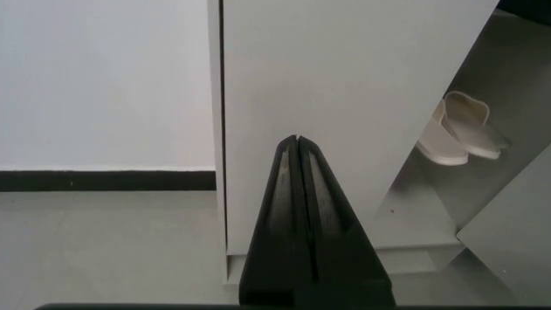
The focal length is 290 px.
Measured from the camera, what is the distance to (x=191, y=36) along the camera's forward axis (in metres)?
0.417

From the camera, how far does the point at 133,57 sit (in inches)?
16.95

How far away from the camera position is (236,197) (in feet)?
1.009

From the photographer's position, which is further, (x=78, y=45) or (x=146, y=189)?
(x=146, y=189)

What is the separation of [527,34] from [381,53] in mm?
309

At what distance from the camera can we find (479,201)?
0.450 meters

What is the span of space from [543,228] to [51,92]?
73.5cm

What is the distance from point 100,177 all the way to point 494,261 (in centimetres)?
71.3

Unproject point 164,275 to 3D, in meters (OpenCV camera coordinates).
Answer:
(-0.196, 0.212, 0.497)

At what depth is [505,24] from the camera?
411 mm

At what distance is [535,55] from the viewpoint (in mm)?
367

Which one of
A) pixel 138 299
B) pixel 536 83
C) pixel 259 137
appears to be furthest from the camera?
pixel 138 299

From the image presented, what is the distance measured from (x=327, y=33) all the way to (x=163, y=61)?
32.2 centimetres

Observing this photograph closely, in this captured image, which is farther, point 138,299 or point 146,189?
point 146,189

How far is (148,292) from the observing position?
474 millimetres

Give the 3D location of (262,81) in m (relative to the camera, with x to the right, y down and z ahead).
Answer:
(-0.010, -0.056, 0.219)

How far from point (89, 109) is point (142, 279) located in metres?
0.306

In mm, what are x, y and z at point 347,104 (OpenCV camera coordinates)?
(61, -44, 247)

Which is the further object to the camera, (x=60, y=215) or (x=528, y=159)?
(x=60, y=215)

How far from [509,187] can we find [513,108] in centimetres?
10.9

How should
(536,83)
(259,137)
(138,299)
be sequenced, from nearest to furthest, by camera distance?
(259,137), (536,83), (138,299)

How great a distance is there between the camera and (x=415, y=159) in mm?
598

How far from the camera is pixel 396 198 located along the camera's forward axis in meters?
0.529
